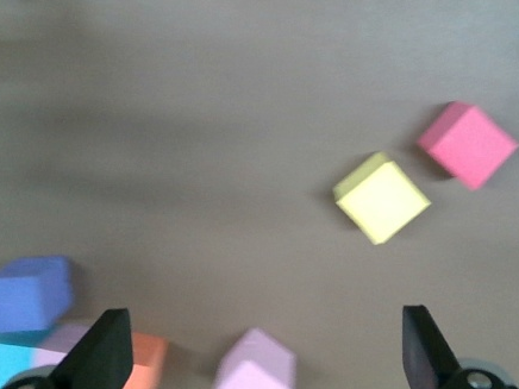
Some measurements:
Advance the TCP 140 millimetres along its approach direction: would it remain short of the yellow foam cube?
Yes.

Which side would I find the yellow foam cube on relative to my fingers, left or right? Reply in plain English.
Right, I think.

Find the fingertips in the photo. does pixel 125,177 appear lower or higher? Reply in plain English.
In the photo, pixel 125,177 appears higher than the fingertips.

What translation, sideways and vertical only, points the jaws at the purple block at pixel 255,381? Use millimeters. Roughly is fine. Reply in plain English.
Adjust 32 millimetres left and 222 millimetres down.

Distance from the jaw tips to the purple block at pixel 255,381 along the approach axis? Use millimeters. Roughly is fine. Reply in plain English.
Something like 290 millimetres.

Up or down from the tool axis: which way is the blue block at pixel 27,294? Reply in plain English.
It's down in the gripper's frame.

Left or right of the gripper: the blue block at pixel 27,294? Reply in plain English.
My answer: left.

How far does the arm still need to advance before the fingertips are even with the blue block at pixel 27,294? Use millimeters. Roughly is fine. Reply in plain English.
The blue block at pixel 27,294 is 304 millimetres ahead.

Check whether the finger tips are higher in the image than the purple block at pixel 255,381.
Yes.

